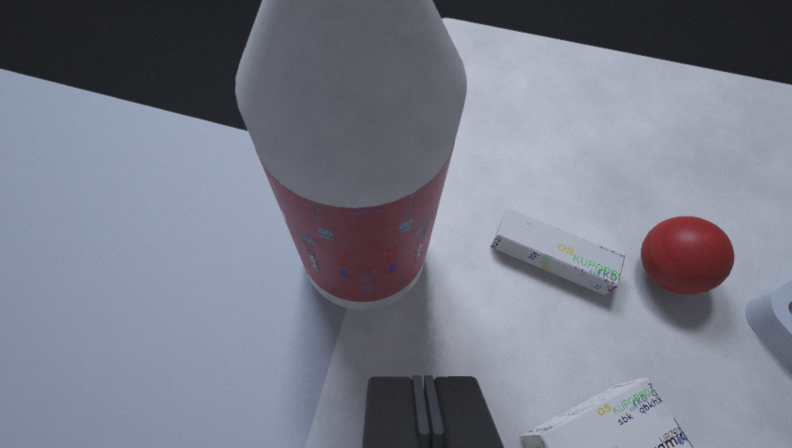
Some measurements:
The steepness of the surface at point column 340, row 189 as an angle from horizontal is 90°.
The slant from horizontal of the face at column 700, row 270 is 47°.
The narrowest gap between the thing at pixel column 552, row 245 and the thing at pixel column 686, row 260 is 9 millimeters.
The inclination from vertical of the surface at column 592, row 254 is 90°.
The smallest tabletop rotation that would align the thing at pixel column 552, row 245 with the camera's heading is 69°.
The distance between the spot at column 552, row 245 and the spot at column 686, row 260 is 60 millimeters.
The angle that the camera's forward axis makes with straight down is 26°.
